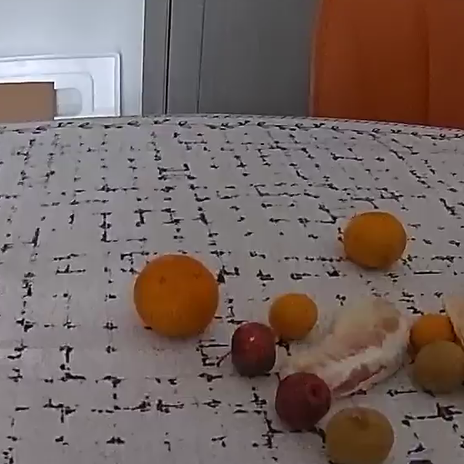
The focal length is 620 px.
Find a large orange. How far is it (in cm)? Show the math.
Location: (173, 291)
Opposite edges: (133, 296), (218, 296)
Apparent span = 218 - 133 = 85 px
Actual span ≈ 4.1 cm
Distance from the camera = focal length · actual span / apparent span = 620 · 4.1 / 85 = 29.9 cm
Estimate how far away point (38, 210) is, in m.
0.414
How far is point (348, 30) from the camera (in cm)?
76.7
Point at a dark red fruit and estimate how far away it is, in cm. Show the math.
Location: (252, 343)
Opposite edges: (253, 322), (253, 376)
Apparent span = 376 - 322 = 54 px
Actual span ≈ 2.5 cm
Distance from the camera = focal length · actual span / apparent span = 620 · 2.5 / 54 = 28.7 cm
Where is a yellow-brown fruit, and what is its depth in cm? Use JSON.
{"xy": [359, 437], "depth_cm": 23.8}
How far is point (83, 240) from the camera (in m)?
0.378
